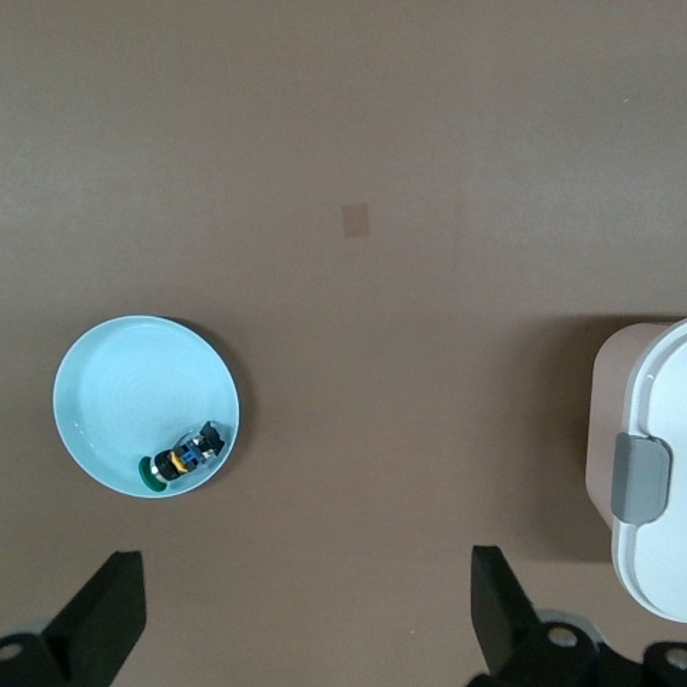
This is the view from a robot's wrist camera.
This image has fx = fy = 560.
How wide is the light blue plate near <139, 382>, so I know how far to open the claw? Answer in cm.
Close to 18.4 cm.
